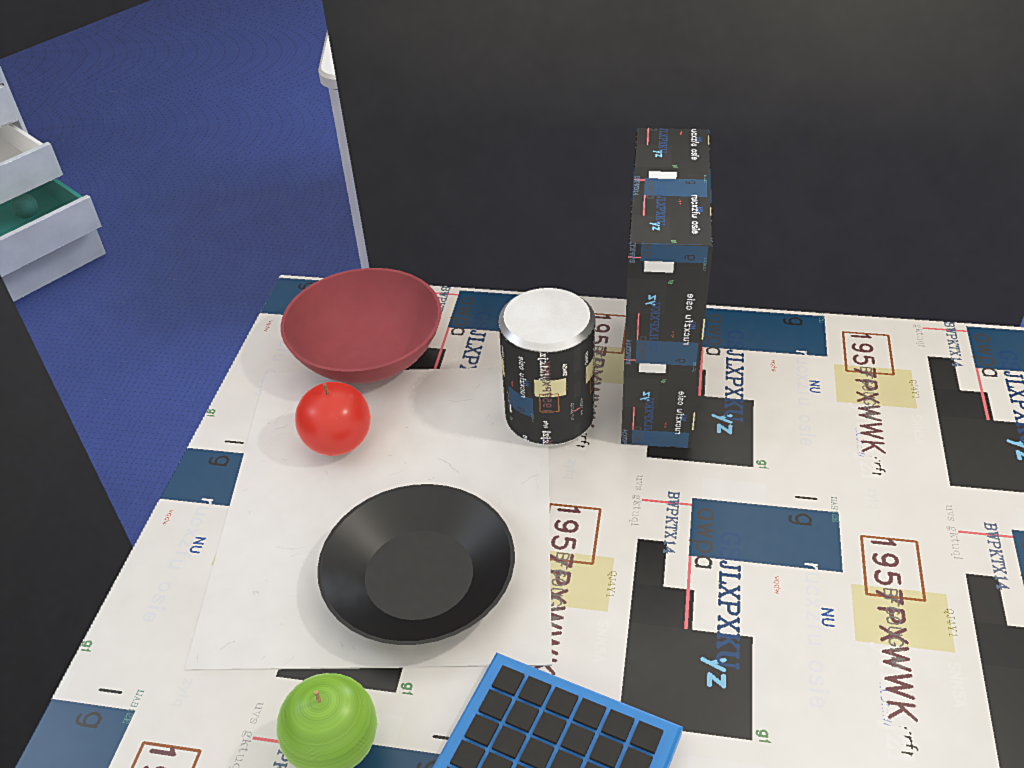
closer: the can at (548, 365) or the spot at (129, 274) - The can at (548, 365).
camera range to the plate at (416, 564) - 75.3 centimetres.
depth at the box at (666, 285) - 72.0 centimetres.
closer to viewer the spot at (256, 605) vs the bowl at (361, 324) - The spot at (256, 605).
the spot at (679, 185) compared to the spot at (426, 299), nearer - The spot at (679, 185).
